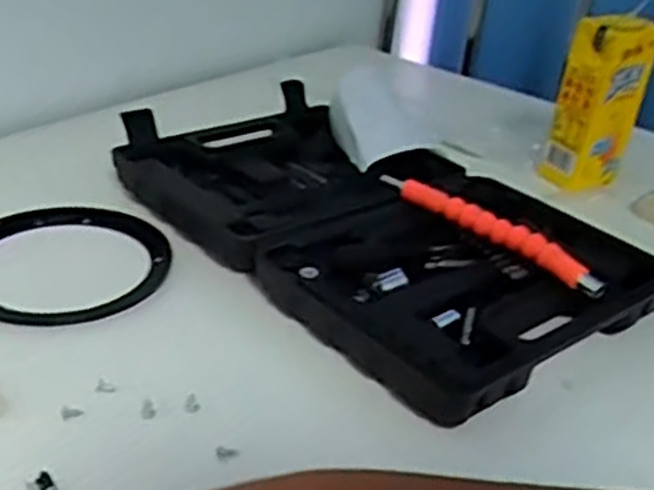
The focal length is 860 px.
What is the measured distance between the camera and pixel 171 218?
22.39 inches

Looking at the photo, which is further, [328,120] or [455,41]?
[455,41]

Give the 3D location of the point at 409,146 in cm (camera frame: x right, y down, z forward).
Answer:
(6.2, -7.4, 64.6)

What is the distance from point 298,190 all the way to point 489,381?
0.819ft

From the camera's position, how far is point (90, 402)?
0.419 metres

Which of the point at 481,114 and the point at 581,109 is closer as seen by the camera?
the point at 581,109

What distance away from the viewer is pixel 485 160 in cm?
74.3

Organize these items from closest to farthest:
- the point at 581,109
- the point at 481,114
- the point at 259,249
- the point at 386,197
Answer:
1. the point at 259,249
2. the point at 386,197
3. the point at 581,109
4. the point at 481,114

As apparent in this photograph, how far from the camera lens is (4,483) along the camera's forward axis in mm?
366

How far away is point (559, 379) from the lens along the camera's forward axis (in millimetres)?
855

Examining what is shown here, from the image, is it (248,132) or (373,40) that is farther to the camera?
(373,40)

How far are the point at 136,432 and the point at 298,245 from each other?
166 millimetres

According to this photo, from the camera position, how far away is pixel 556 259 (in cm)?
49.4

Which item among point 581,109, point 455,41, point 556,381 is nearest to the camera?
point 581,109

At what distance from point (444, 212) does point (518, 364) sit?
147mm

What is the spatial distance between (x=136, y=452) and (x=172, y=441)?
0.017 metres

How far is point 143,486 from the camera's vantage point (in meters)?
0.374

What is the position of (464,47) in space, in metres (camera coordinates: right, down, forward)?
(0.171, -0.246, 1.068)

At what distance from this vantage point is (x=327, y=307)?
0.458 metres

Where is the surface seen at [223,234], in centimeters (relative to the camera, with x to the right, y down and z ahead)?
(-6.3, -0.6, 52.4)

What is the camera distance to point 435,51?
45.68 inches

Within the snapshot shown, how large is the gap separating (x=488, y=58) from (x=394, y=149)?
53.9cm

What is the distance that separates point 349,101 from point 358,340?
0.306 m
